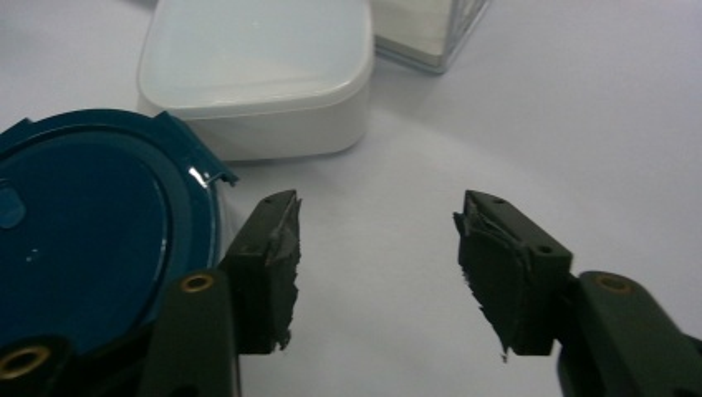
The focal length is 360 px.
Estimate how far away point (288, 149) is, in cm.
21.0
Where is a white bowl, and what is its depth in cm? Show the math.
Location: (255, 75)
Opposite edges: (138, 81), (368, 81)
Size in pixels = 368 - 138 = 230 px
Physical size ~ 11.8 cm
Distance = focal length * physical size / size in pixels = 360 * 11.8 / 230 = 18.5 cm
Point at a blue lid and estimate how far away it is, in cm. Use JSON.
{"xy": [78, 230], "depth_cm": 14.9}
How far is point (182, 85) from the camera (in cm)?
17.9
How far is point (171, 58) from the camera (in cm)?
18.7
